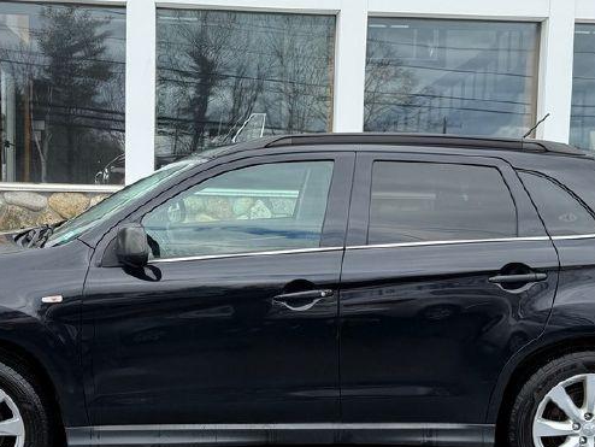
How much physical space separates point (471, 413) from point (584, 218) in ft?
3.67

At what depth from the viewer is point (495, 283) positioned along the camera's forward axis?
4.23m

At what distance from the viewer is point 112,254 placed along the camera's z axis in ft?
13.4

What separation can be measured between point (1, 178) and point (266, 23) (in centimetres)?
335

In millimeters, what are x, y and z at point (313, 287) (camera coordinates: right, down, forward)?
(74, 303, 4130)

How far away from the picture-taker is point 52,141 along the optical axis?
9312mm

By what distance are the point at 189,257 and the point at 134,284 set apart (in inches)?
11.7

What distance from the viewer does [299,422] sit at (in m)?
4.18

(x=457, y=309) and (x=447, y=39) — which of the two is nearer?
(x=457, y=309)

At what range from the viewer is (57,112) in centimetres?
935

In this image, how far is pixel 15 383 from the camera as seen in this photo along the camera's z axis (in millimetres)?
4009

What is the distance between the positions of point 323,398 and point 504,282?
3.38 ft

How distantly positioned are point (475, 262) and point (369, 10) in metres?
5.89

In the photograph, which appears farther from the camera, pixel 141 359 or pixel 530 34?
pixel 530 34

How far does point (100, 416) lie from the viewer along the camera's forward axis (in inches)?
160

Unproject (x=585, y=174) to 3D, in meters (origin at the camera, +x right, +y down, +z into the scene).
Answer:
(1.46, -0.25, 4.50)

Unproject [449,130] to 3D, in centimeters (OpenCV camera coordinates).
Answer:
(171, -104, 992)

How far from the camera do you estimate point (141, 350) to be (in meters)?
4.06

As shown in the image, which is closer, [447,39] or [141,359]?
[141,359]

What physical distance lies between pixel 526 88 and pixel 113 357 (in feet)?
23.7

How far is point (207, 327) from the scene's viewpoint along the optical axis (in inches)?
160
